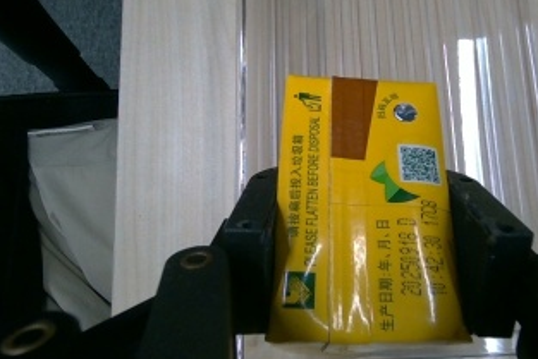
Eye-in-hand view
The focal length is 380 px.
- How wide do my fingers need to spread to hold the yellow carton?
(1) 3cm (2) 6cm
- 1
